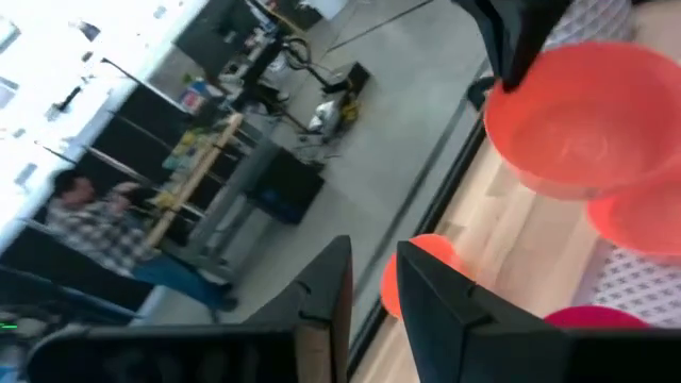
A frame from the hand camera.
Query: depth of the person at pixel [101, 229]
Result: 2254 millimetres
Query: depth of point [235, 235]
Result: 3212 millimetres
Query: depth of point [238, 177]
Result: 2948 millimetres
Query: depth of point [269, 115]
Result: 3657 millimetres
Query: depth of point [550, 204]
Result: 415 millimetres
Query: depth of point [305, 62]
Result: 3248 millimetres
